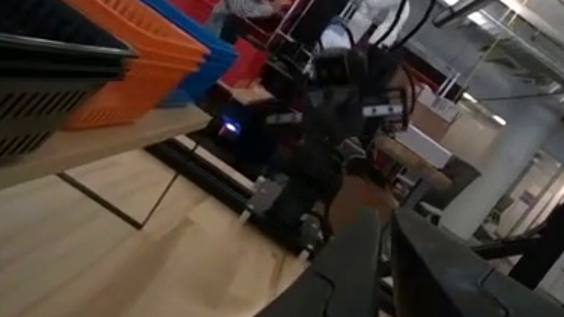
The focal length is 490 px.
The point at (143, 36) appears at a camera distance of 263 millimetres.
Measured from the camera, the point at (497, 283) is 67 millimetres away.
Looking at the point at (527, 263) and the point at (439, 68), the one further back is the point at (439, 68).
